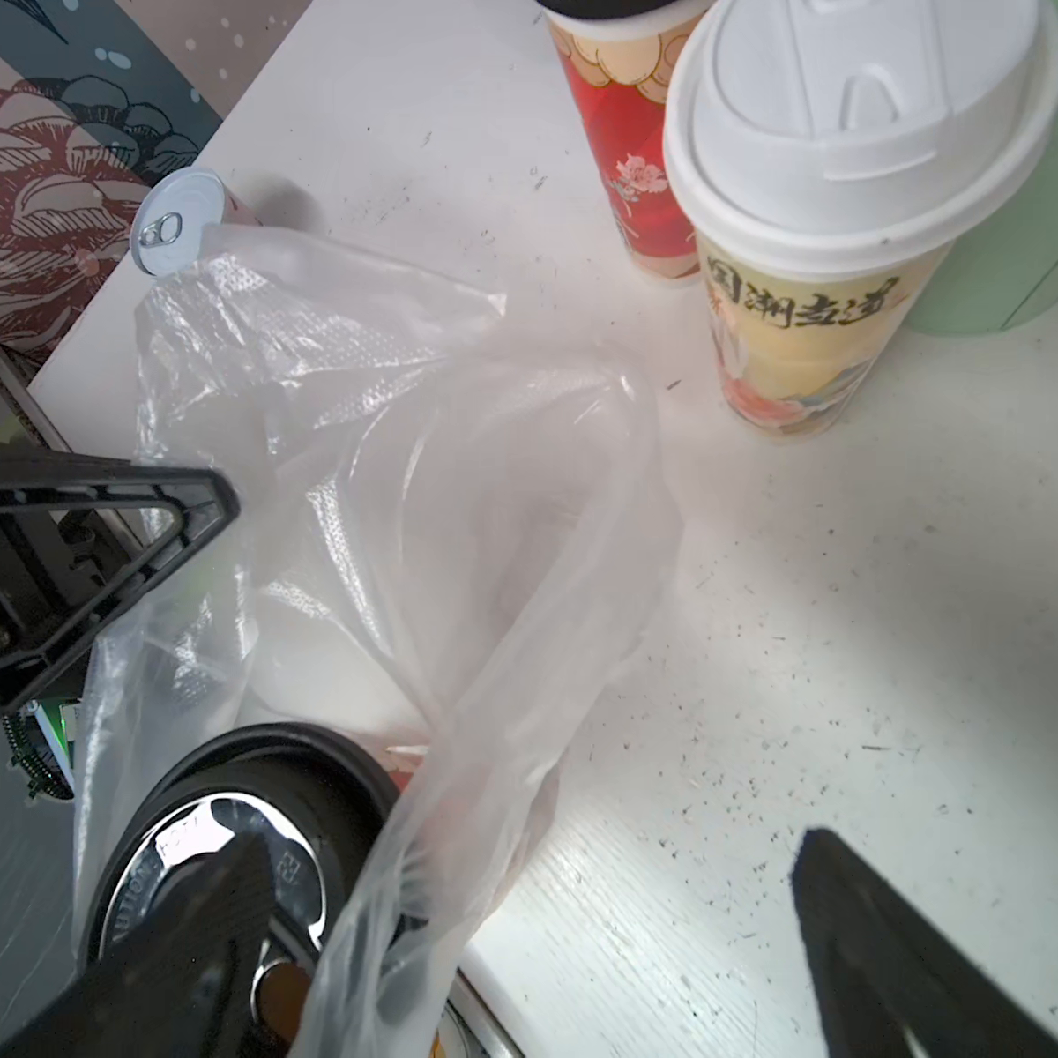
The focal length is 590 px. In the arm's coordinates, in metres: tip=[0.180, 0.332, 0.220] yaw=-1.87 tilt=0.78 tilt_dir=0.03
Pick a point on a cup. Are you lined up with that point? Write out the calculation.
Cup: pixel (858, 122)
Spot straight below the gripper: (670, 753)
Gap right in the picture ≈ 0.068 m
Gap up in the picture ≈ 0.140 m
Picture right, in the arm's axes = (cos(yaw), sin(yaw)) = (cos(-1.87), sin(-1.87)) = (-0.295, -0.956)
Picture up, in the arm's axes = (-sin(yaw), cos(yaw)) = (0.956, -0.295)
Move = gap right × picture right + gap up × picture up = 0.068 × (-0.295, -0.956) + 0.140 × (0.956, -0.295) = (0.114, -0.106) m
New position = tip + move = (0.180, 0.332) + (0.114, -0.106) = (0.294, 0.226) m
Length of the move = √(0.114² + (-0.106)²) = 0.156 m
Lined up (within 0.02 m)? 0.156 ≥ 0.02, so no
